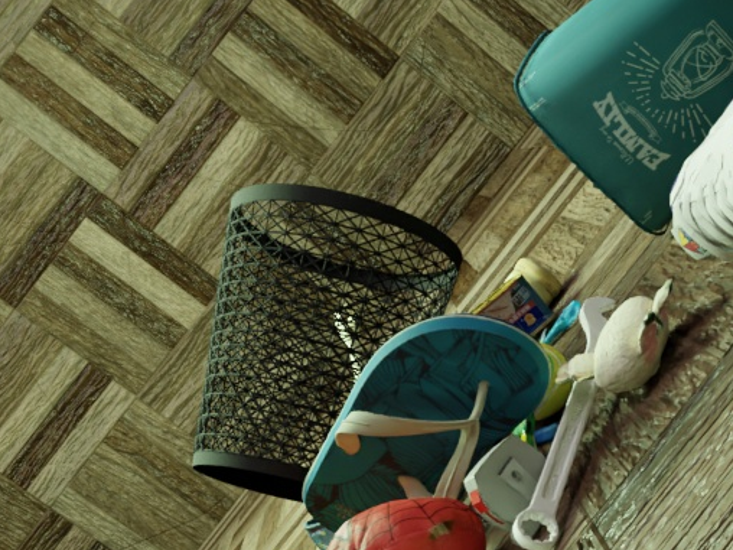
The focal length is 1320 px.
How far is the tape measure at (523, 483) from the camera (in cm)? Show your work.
Edges: (517, 438), (493, 535)
Actual span ≈ 7.0 cm
Span in the image = sqrt((517 - 493)^2 + (535 - 438)^2) = 100 px
Distance from the camera = focal length * actual span / span in the image = 1320 * 7.0 / 100 = 92.4 cm
